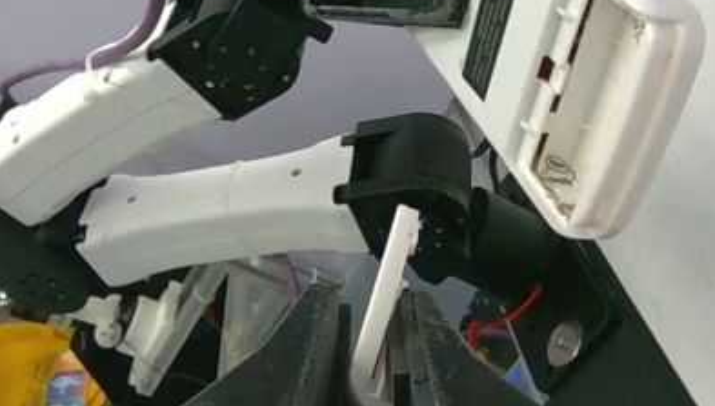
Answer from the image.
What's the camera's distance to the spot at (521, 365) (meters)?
It's roughly 0.516 meters from the lens.
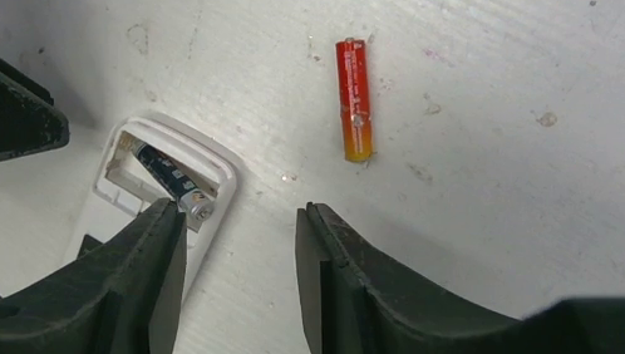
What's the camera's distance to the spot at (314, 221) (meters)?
It's roughly 0.123 meters from the lens.
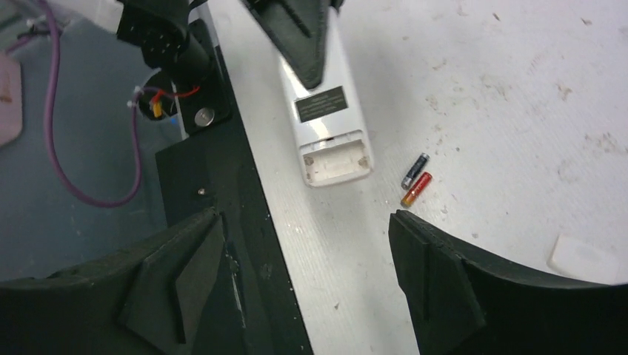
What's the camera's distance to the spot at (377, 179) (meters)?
It's roughly 0.362 meters from the lens.
